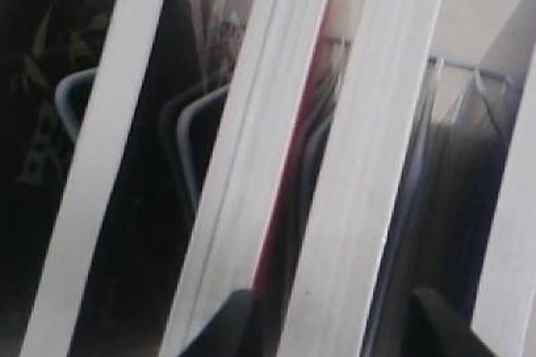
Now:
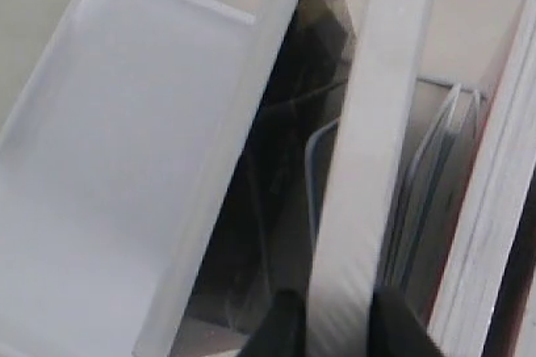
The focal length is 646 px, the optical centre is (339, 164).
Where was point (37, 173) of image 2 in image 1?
out of view
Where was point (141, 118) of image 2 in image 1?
out of view
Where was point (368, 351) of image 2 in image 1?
on the gripper
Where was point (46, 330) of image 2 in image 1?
out of view
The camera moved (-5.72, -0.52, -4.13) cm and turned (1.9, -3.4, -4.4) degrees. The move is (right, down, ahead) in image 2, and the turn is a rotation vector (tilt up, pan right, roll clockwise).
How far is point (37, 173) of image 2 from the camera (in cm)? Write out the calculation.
Same point in image 1: out of view, so can't triangulate
Estimated depth ~ 44.2 cm
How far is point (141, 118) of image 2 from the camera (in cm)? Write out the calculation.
Same point in image 1: out of view, so can't triangulate
Estimated depth ~ 44.1 cm
